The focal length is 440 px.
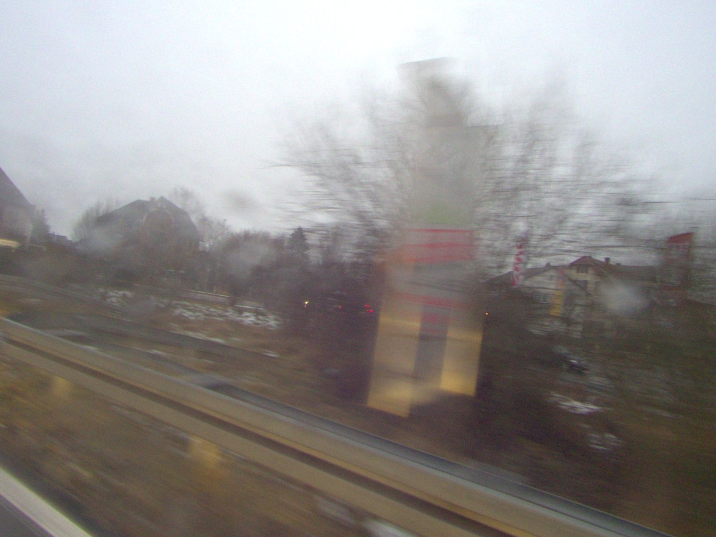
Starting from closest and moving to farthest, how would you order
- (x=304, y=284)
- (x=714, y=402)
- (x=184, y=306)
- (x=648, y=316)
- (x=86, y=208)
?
(x=714, y=402) → (x=648, y=316) → (x=304, y=284) → (x=184, y=306) → (x=86, y=208)

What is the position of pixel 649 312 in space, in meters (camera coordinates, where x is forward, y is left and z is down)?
(3.84, -2.50, 0.36)

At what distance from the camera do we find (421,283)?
112 inches

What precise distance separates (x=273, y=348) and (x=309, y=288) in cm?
367

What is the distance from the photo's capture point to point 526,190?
6.67 meters

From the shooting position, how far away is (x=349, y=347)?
5.95 meters

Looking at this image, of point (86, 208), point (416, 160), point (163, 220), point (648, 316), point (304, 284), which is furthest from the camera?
point (86, 208)

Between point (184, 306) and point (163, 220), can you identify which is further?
point (163, 220)

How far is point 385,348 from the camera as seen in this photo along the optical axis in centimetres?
699

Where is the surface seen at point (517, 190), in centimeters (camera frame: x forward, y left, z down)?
(678, -242, -114)

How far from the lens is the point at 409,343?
2.92 metres

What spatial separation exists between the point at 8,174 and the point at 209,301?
13.9 m

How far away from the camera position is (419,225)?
9.33 feet

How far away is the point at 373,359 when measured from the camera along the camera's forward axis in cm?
722

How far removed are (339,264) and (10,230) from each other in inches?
1113

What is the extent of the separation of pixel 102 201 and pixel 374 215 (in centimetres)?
3854

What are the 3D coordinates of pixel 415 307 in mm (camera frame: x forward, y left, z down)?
(2909, -380, 247)

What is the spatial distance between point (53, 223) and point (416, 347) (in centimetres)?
3122

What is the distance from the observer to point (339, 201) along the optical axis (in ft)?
23.3

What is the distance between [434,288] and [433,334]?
1.24ft

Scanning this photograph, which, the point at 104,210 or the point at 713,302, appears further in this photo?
the point at 104,210

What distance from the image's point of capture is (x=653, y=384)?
10.4 feet

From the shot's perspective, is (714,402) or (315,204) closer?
(714,402)
